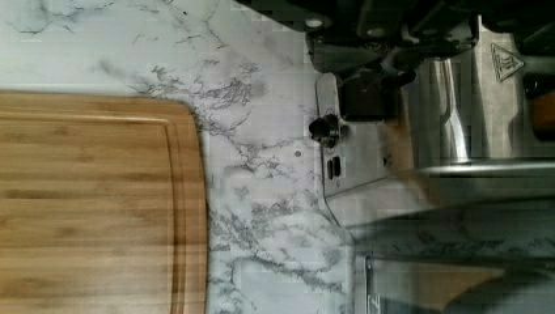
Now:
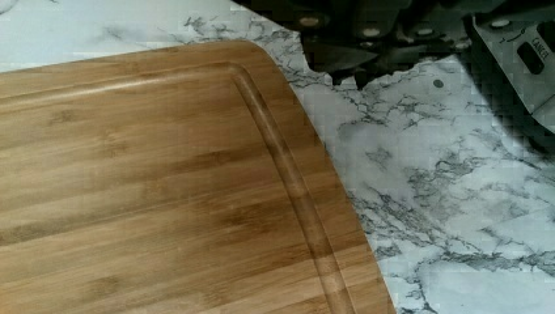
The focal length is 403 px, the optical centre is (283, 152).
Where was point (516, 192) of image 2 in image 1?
[310, 233]
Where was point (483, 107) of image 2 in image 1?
[318, 176]
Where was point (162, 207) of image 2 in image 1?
[104, 198]
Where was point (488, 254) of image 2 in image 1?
[277, 263]
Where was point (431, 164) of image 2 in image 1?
[269, 204]
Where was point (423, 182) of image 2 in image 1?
[260, 213]
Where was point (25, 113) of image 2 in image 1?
[40, 122]
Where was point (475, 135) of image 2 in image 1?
[304, 193]
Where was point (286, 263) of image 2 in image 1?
[159, 243]
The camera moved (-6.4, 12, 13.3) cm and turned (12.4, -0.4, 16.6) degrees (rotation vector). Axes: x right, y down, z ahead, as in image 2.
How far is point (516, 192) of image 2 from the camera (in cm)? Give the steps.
Same point in image 1: (310, 233)
Lens distortion: small
With the camera's turn undone = (310, 233) rotated by (-12.4, 0.4, -16.6) degrees = (351, 316)
Disparity in x = 351 - 516 = -165 px
Pixels from centre = 351 - 283 = 68 px
Depth = (focal length * move right - pixels from centre * move ahead) / disparity = (403 * (-6.4) - 68 * 13.3) / (-165) = (-2579.2 - 904.4) / (-165) = -3483.6 / (-165) = 21.1 cm
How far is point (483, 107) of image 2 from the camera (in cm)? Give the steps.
Same point in image 1: (318, 176)
Lens distortion: small
With the camera's turn undone = (318, 176) rotated by (-12.4, 0.4, -16.6) degrees = (341, 253)
Disparity in y = 253 - 107 = 146 px
Pixels from centre = 253 - 152 = 101 px
Depth = (focal length * move down - pixels from centre * move ahead) / disparity = (403 * 12 - 101 * 13.3) / 146 = (4836 - 1343.3) / 146 = 3492.7 / 146 = 23.9 cm
